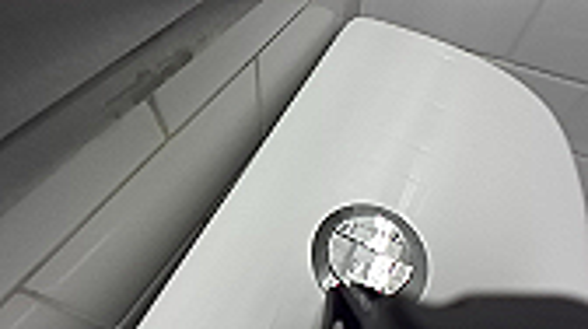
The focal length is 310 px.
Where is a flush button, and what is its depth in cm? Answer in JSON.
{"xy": [369, 250], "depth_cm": 17.4}
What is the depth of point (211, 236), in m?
0.186
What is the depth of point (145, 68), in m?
0.130
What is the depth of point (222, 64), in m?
0.177
